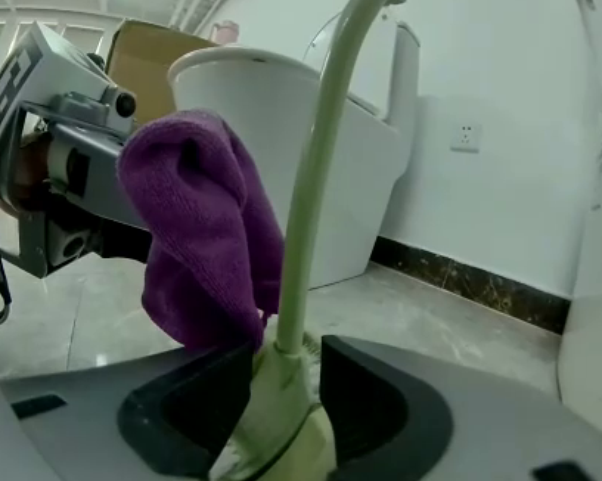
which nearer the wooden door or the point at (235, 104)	not in view
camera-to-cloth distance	0.074 metres
